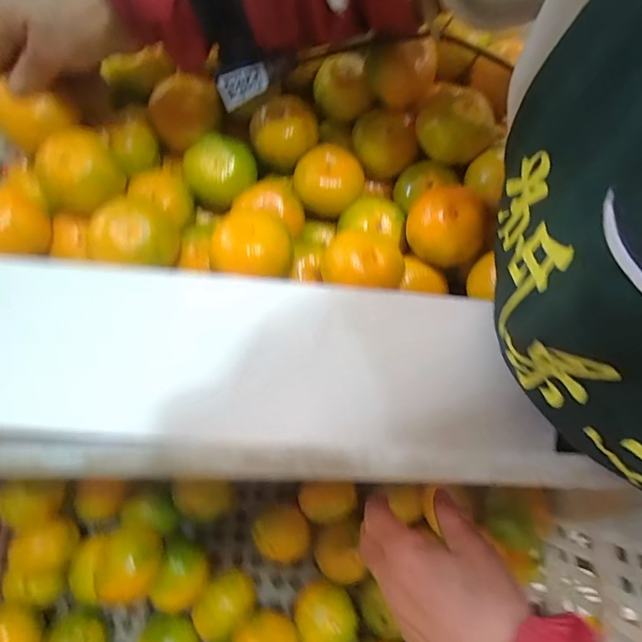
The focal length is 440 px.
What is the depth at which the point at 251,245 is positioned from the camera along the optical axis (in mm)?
334

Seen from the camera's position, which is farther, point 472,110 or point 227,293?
point 472,110

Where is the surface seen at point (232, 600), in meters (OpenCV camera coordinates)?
(-0.092, 0.290, 0.453)

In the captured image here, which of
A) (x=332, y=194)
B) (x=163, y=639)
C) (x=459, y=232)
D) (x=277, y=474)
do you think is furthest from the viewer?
(x=163, y=639)

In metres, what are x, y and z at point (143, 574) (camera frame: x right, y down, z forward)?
(-0.170, 0.243, 0.418)

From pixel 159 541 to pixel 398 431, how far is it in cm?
31.6

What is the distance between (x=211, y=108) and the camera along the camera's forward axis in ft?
1.352

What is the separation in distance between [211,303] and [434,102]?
0.265m

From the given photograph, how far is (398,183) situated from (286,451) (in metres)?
0.275

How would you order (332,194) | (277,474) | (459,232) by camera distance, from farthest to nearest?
(332,194)
(459,232)
(277,474)

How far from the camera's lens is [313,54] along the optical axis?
1.232 feet

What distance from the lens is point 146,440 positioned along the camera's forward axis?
0.263m

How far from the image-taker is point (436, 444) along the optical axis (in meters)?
0.260

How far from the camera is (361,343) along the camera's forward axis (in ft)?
0.985

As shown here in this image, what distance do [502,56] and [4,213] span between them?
44.6 cm

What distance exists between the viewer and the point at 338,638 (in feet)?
1.464

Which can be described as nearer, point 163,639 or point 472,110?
point 472,110

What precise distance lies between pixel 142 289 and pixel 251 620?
35.9 cm

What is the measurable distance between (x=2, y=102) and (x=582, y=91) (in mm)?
407

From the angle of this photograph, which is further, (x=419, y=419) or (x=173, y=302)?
(x=173, y=302)

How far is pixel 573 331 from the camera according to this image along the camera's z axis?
0.657ft

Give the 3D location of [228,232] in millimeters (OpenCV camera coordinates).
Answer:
(-72, -68, 336)

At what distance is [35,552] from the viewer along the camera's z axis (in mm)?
460
